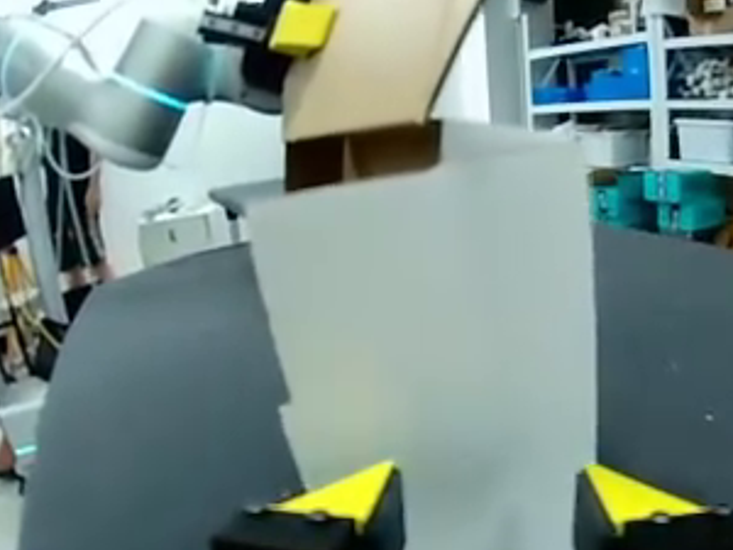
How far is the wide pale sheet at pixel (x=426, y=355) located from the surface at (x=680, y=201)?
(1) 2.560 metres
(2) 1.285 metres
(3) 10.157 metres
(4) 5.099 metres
1
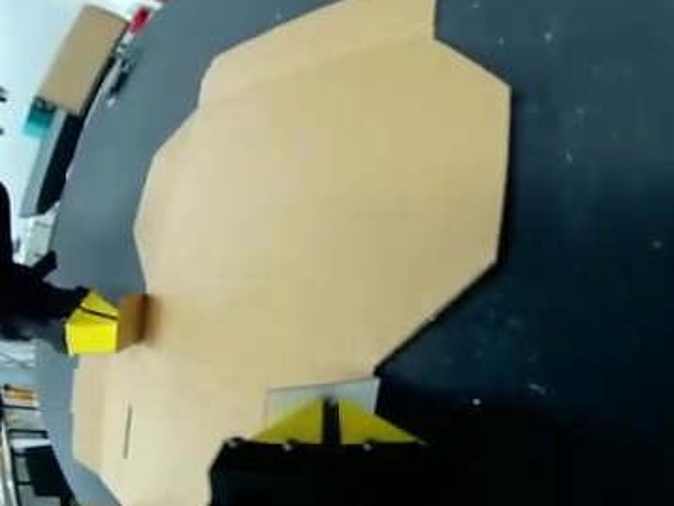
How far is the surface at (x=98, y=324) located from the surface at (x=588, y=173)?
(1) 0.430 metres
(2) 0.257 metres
2
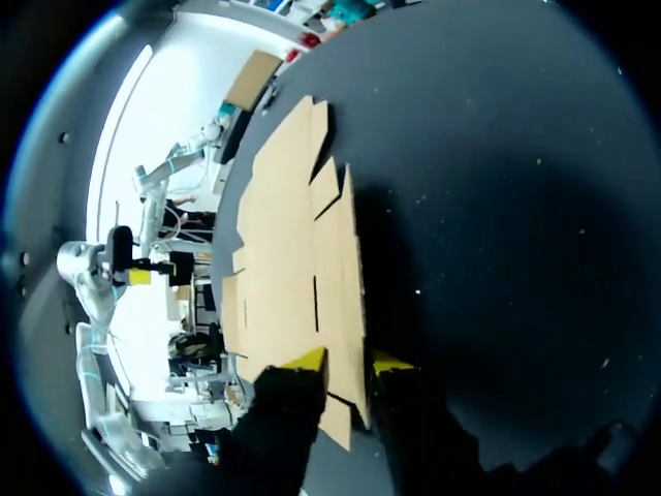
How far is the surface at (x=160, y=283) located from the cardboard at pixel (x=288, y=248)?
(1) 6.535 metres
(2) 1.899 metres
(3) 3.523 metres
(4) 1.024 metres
3
